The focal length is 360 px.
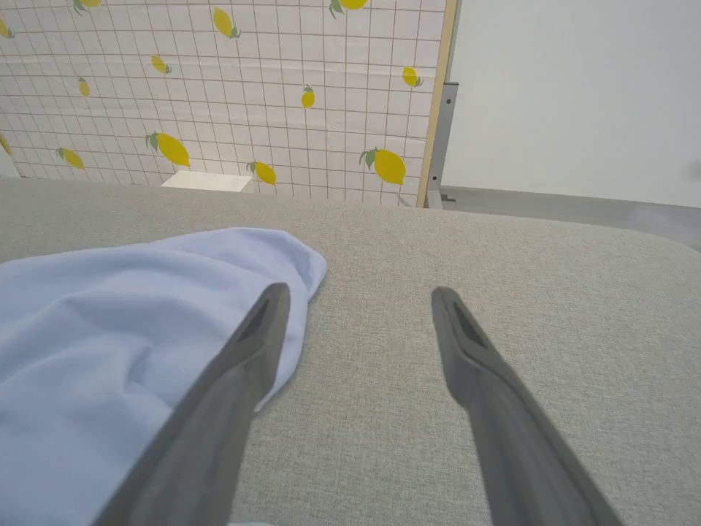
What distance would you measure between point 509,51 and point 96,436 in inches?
42.19

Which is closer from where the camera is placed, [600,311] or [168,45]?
[600,311]

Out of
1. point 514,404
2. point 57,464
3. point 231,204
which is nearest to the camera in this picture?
point 514,404

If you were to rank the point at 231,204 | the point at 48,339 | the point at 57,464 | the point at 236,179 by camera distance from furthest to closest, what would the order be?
1. the point at 236,179
2. the point at 231,204
3. the point at 48,339
4. the point at 57,464

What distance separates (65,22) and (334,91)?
65.1 cm

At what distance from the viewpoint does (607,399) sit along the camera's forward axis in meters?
0.24

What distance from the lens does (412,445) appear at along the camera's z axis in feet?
0.70

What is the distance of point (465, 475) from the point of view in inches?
7.87

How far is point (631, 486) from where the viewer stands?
0.655ft

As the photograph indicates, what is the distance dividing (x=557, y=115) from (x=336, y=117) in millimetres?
597

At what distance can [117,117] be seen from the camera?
938 millimetres

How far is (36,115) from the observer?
962mm

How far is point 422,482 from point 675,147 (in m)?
1.22

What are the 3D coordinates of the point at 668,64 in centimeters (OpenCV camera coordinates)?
(77.6, -48.3, 84.3)

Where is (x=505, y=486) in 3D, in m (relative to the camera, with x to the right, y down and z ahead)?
(0.028, 0.040, 0.064)

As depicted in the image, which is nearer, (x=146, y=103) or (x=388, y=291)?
(x=388, y=291)

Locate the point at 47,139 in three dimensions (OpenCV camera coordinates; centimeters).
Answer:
(-87.3, -35.7, 100.7)

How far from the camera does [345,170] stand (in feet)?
3.11

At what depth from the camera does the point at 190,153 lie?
979 millimetres

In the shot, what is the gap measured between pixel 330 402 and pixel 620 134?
1.13 meters

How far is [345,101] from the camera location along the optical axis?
839mm

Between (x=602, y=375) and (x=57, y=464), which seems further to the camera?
(x=602, y=375)

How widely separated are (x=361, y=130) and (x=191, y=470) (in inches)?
35.24
